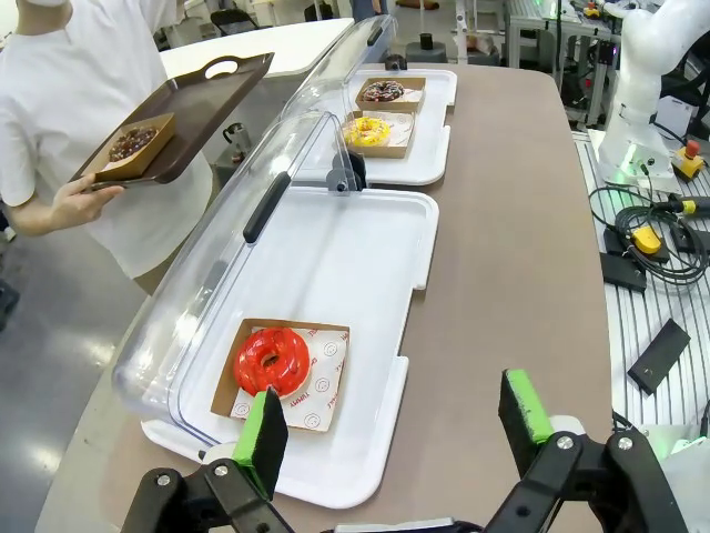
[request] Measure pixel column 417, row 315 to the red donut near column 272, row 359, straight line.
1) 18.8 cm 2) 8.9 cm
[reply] 1)
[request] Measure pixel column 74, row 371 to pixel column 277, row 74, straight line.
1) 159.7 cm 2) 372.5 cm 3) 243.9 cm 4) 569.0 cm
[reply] 1)
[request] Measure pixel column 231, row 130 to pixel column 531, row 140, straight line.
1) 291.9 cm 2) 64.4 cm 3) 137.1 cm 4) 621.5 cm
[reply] 3)
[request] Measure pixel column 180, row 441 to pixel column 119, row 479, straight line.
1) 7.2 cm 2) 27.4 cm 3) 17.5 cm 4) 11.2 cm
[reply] 4)
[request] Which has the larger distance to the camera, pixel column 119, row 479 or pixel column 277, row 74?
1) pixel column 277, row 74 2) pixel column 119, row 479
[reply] 1)
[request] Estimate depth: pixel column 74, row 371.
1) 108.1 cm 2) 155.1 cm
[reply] 2)
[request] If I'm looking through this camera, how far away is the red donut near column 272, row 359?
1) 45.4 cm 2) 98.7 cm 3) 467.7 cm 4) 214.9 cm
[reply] 1)
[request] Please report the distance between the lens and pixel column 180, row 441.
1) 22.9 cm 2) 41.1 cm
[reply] 2)
